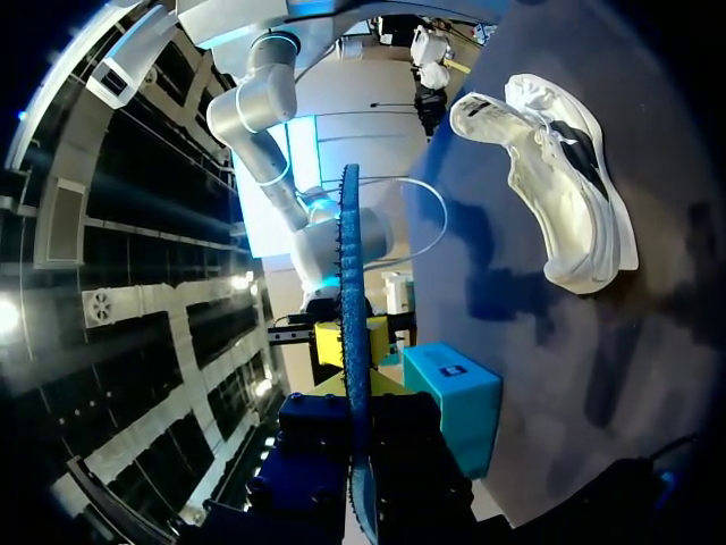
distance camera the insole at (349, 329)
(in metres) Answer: 0.08
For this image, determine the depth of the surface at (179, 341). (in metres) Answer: 3.23
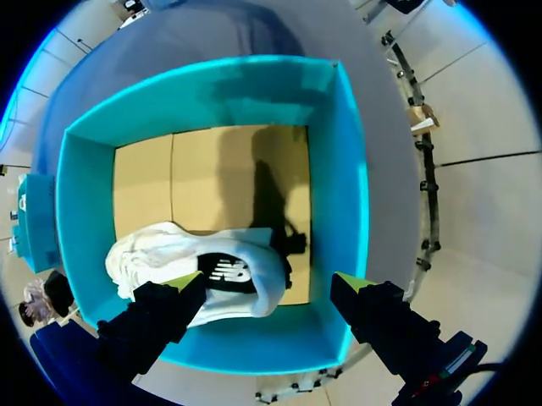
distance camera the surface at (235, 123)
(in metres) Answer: 0.24
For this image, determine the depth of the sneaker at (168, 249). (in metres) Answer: 0.17
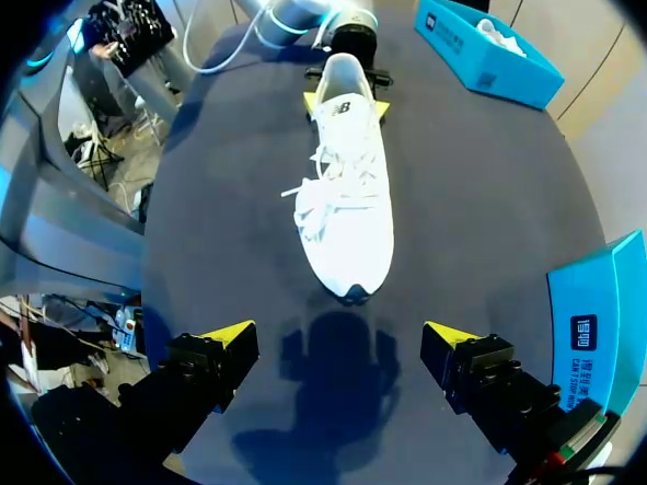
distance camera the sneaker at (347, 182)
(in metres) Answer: 0.20
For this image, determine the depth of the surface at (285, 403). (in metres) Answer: 0.23
